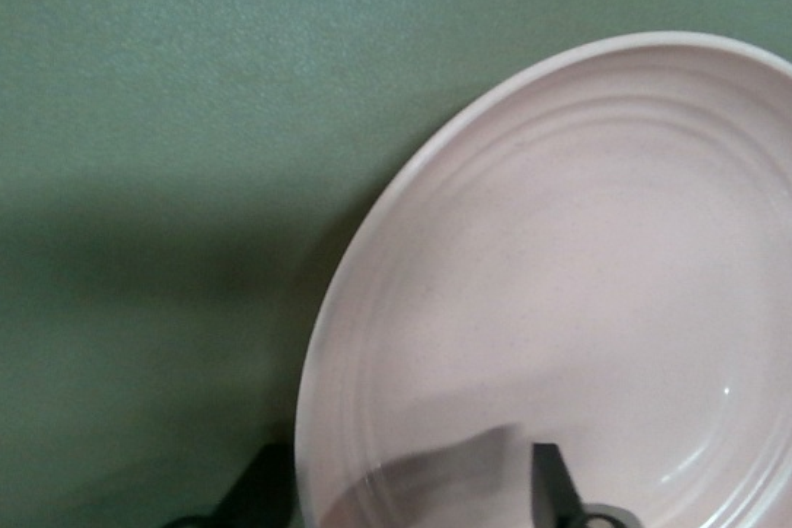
With respect to the fingers, the pink plate @ (616, 321) is located on the right.
Along where the gripper points, the separation between its tips and the pink plate @ (616, 321) is 0.5 inches.
The TCP, moving up or down in the tool frame to center on the pink plate @ (616, 321), needs to go 1.6 inches up.
